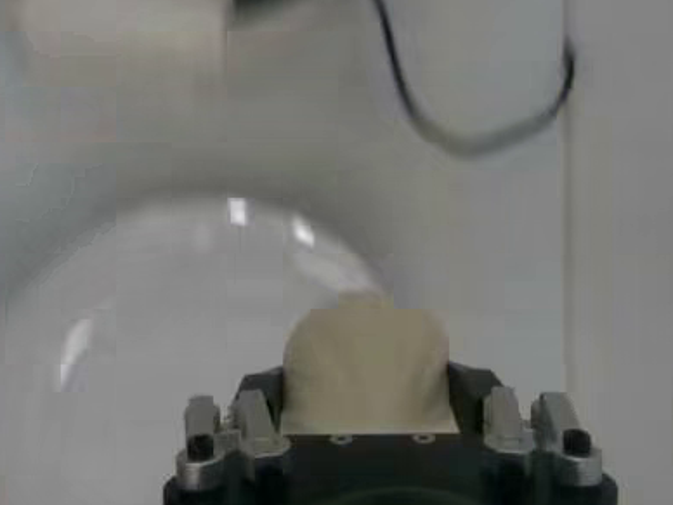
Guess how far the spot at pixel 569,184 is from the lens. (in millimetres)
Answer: Approximately 523 mm
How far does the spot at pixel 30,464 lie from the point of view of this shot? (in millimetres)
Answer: Approximately 382 mm
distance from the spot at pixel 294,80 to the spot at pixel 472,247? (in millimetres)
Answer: Approximately 204 mm
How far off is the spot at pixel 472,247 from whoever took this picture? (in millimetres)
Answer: Approximately 491 mm
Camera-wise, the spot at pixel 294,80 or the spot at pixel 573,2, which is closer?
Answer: The spot at pixel 294,80
